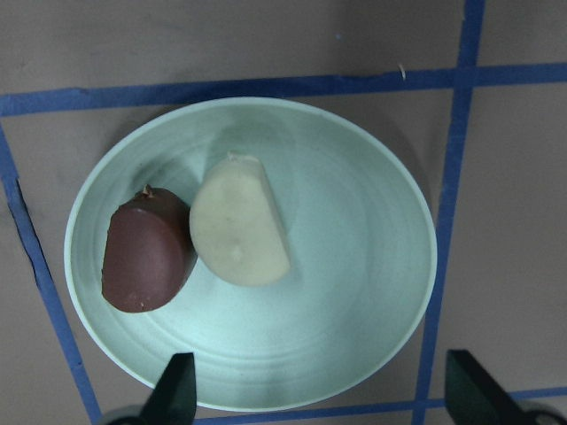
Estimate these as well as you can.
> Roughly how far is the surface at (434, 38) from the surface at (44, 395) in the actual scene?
Approximately 332 mm
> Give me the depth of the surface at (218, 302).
Approximately 253 mm
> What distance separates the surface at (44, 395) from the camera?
Approximately 284 mm
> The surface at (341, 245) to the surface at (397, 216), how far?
Approximately 37 mm
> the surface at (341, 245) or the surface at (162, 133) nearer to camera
The surface at (162, 133)
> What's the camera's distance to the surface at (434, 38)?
Approximately 197 mm
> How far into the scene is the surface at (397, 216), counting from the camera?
Approximately 224 mm
